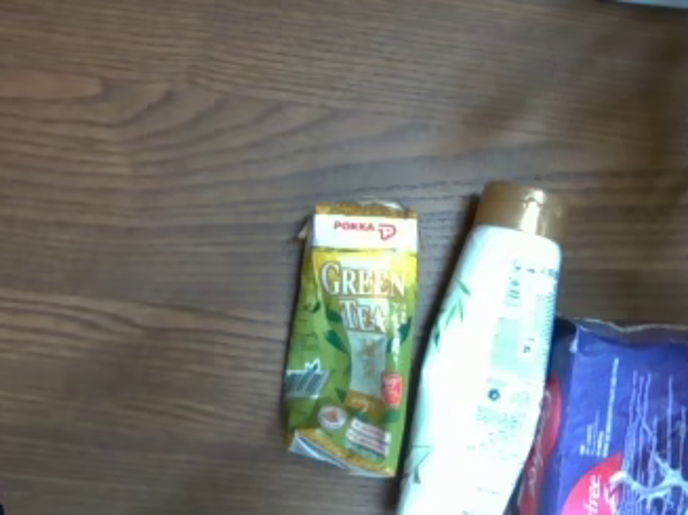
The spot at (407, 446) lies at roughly 36 cm from the camera.
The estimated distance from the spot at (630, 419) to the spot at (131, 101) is 31 cm.
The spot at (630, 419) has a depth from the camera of 33 cm.
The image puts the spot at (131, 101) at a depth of 39 cm.
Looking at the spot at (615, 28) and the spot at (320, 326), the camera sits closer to the spot at (320, 326).
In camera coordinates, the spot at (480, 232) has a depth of 36 cm.
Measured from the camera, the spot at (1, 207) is 38 cm away.
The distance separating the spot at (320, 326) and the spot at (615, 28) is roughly 26 cm.
